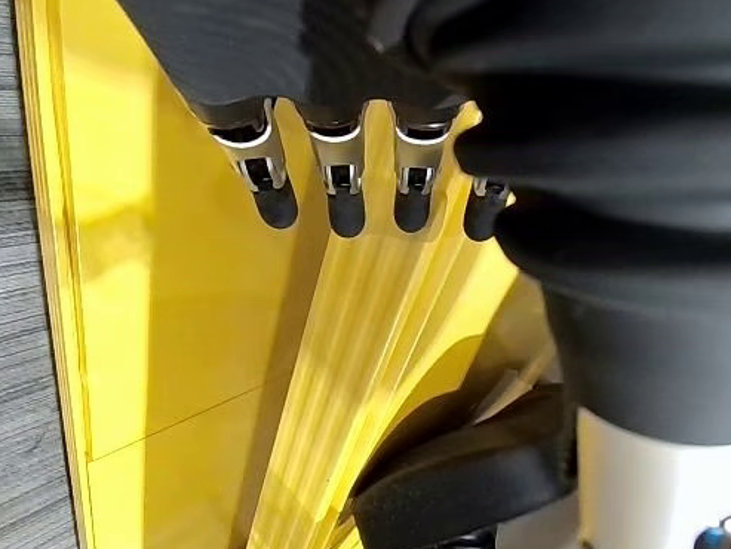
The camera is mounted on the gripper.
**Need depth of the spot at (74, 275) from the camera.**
about 18.5 inches

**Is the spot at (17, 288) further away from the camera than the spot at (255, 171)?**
yes

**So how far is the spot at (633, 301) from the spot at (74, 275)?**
about 20.5 inches

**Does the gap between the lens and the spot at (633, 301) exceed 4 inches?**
no

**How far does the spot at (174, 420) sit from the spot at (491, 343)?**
about 23.0 inches

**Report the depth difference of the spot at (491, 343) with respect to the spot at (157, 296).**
about -12.2 inches

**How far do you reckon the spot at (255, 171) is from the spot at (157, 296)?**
about 18.8 inches

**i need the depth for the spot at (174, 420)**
about 26.5 inches

